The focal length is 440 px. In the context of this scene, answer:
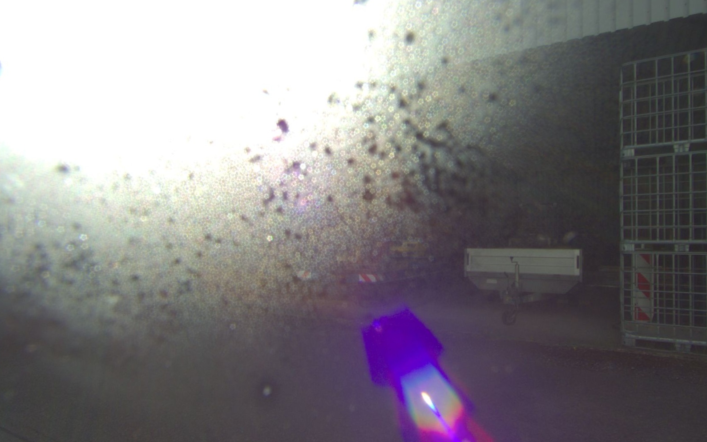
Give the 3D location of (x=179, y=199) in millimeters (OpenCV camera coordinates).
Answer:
(-12475, -1477, 30729)

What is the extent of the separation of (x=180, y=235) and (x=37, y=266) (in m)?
8.31

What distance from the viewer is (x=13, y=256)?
43.6 feet

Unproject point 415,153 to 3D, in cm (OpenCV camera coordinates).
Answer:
(246, -256, 1760)

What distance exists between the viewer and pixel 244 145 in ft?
57.6

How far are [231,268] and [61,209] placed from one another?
11.8m

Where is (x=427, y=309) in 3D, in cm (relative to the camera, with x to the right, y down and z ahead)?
(143, 164, 848)

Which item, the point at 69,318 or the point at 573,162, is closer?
the point at 69,318

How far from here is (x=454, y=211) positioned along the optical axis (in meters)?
21.3

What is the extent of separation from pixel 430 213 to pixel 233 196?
597 inches

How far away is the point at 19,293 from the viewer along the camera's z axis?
426 inches

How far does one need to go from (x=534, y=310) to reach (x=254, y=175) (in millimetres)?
17217

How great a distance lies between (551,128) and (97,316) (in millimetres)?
13343

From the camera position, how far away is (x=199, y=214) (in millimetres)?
29720

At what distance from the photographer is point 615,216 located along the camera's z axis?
1806 centimetres

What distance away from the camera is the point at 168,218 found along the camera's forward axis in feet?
72.5

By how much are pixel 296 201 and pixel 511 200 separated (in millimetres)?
13303

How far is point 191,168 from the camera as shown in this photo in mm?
21693

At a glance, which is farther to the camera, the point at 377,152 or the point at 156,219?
the point at 156,219

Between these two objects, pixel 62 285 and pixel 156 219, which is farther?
pixel 156 219

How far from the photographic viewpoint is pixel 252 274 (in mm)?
11284

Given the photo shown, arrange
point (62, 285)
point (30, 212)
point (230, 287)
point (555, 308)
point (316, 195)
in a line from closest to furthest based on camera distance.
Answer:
point (555, 308) < point (230, 287) < point (316, 195) < point (62, 285) < point (30, 212)

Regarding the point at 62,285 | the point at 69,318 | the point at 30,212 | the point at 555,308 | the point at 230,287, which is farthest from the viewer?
the point at 30,212
